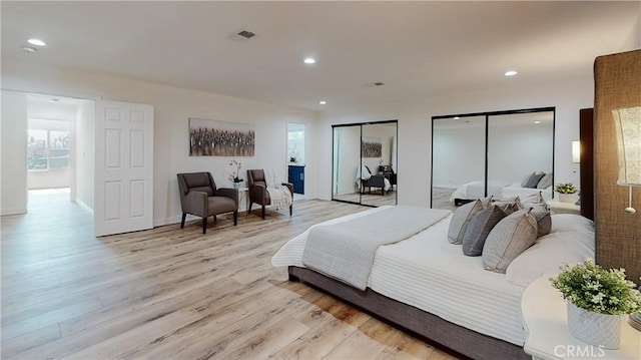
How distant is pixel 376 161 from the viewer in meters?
7.27

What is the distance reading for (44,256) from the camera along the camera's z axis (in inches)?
141

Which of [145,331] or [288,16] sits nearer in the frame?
[145,331]

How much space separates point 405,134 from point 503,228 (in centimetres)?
481

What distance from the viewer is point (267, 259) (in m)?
3.63

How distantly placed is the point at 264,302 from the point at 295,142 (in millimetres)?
7161

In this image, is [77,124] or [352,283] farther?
[77,124]

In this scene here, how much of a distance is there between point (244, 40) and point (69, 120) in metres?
7.50

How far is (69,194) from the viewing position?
8523mm

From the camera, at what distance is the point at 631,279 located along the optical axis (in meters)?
1.45

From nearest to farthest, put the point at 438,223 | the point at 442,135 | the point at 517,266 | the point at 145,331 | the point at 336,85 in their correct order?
the point at 517,266
the point at 145,331
the point at 438,223
the point at 336,85
the point at 442,135

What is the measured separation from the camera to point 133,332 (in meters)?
2.12

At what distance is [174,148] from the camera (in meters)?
5.44

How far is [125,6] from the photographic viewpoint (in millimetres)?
2451

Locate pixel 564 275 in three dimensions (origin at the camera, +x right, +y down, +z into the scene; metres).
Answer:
(0.88, 0.34, 1.10)

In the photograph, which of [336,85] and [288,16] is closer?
[288,16]

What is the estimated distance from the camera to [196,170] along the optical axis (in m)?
5.75

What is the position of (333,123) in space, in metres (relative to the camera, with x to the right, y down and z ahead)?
(0.33, -1.46, 7.91)

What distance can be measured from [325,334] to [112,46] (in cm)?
364

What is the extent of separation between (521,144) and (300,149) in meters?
5.60

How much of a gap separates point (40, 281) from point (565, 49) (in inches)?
231

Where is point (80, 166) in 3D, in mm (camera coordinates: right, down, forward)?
(-5601, -304, 7105)

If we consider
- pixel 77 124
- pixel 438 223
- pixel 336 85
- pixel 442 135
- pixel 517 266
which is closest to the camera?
pixel 517 266
